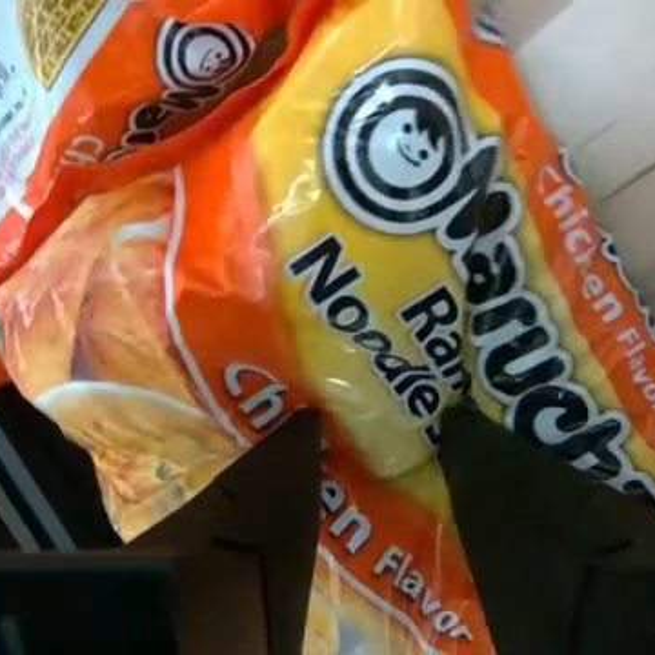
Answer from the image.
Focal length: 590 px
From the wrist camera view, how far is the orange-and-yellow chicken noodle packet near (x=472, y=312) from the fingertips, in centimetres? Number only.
3.2
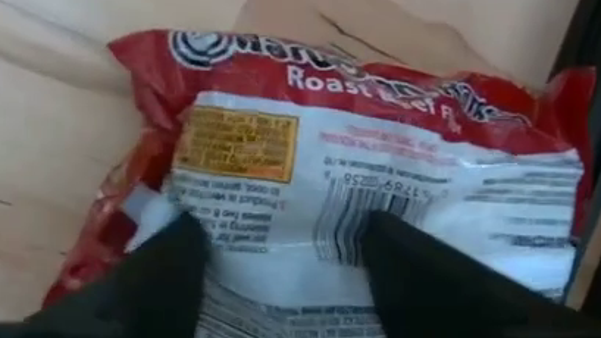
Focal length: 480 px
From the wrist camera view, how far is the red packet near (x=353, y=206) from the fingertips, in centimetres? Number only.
1.8
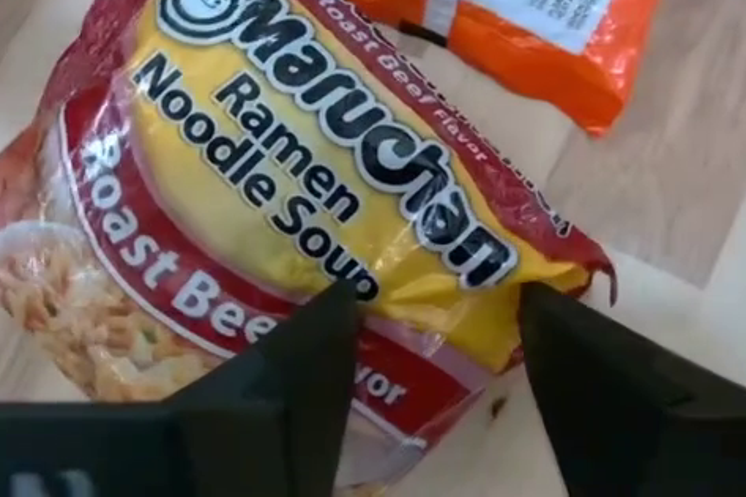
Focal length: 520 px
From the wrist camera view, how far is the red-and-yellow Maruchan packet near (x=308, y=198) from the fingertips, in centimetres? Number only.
3.8
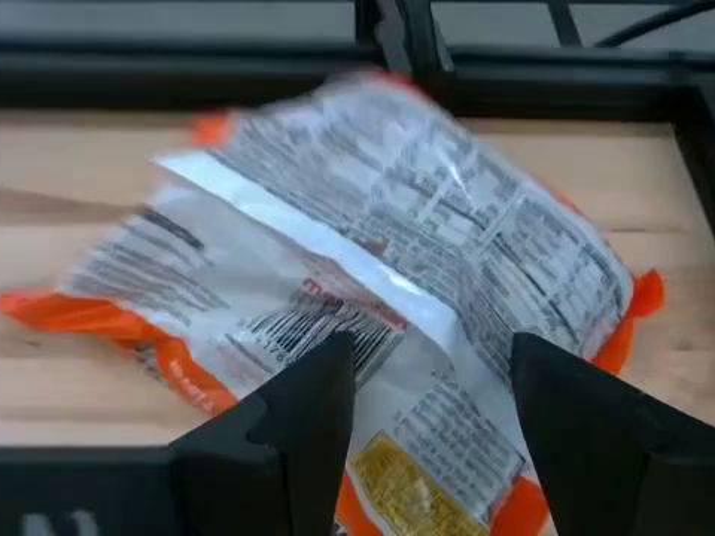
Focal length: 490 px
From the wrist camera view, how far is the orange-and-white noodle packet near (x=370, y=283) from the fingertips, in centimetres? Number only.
2.3
